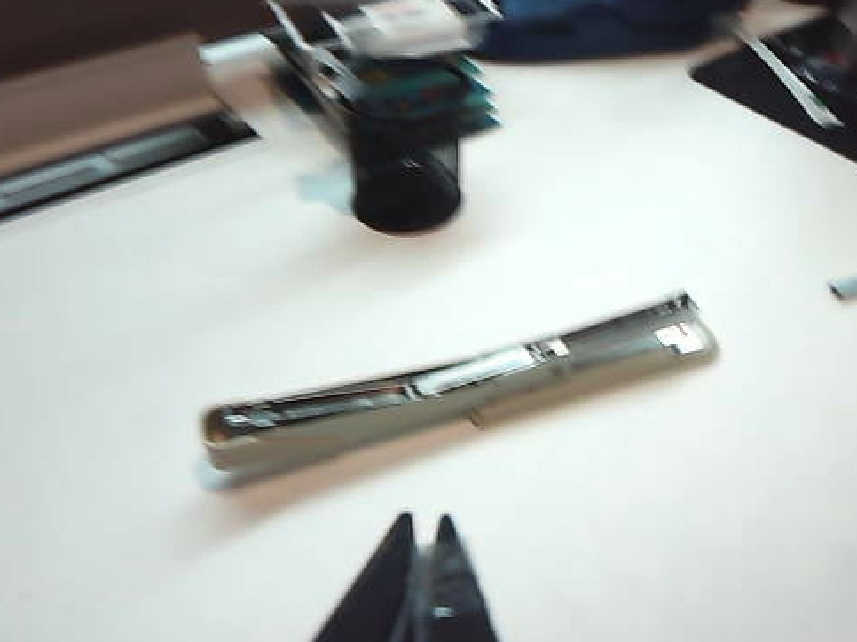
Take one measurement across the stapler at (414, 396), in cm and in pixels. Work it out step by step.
Real size ≈ 27.6 cm
Endpoints: (207, 451), (699, 321)
Apparent size = √((699 − 207)² + (451 − 321)²) = 509 px
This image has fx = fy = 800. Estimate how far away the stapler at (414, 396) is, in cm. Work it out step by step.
Distance from the camera = focal length × real size / apparent size = 800 × 27.6 / 509 = 43.4 cm
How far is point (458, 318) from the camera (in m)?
0.504
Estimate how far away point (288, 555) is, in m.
0.379
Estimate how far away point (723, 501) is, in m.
0.411
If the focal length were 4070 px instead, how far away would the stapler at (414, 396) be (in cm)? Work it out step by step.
Distance from the camera = focal length × real size / apparent size = 4070 × 27.6 / 509 = 220.7 cm
